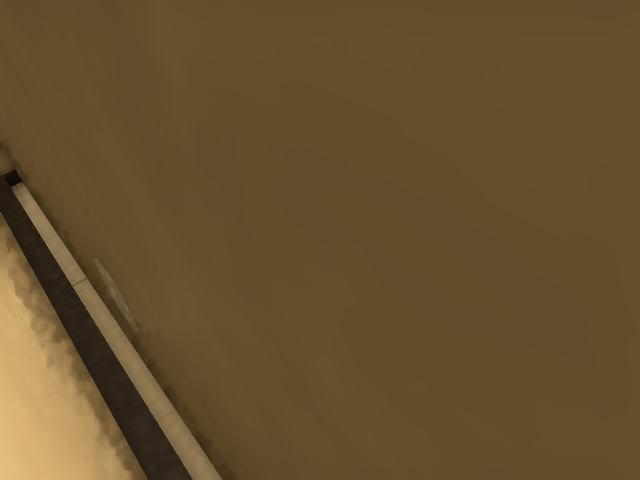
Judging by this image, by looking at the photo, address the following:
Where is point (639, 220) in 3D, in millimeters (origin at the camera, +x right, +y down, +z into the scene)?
(76, -5, 141)

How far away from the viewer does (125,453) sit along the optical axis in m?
1.279

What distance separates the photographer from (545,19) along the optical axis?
13.6 cm

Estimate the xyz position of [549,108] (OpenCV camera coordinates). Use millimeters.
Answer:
(57, -33, 147)

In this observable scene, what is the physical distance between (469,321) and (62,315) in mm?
2315

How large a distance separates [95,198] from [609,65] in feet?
3.130

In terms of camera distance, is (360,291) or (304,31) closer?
(304,31)

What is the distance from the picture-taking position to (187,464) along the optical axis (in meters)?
1.747

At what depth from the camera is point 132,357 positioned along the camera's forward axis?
83.59 inches

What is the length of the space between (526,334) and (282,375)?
33.6 cm

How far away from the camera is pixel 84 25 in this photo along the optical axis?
486 millimetres

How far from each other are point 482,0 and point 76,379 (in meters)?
1.102

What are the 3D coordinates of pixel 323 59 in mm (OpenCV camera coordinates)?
(1, -67, 219)

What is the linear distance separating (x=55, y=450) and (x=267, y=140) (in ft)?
0.858

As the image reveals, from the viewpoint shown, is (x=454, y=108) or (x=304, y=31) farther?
(x=304, y=31)

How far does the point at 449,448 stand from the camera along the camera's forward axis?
29.5 cm

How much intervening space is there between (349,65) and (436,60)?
0.044 metres

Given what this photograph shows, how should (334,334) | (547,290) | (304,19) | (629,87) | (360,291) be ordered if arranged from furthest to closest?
(334,334) → (360,291) → (304,19) → (547,290) → (629,87)

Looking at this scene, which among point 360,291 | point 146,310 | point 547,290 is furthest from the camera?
point 146,310

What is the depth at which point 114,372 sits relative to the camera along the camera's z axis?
1998 millimetres

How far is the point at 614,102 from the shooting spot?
0.132 metres

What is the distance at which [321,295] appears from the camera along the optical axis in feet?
1.112
